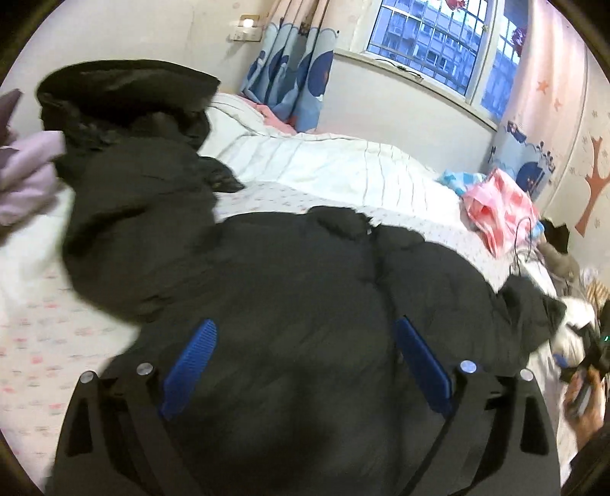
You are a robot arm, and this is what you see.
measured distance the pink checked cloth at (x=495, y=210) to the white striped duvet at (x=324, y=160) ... 23 inches
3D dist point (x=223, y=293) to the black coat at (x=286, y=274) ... 3 inches
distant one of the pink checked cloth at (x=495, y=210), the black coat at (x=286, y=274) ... the pink checked cloth
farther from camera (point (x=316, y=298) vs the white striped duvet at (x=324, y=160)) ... the white striped duvet at (x=324, y=160)
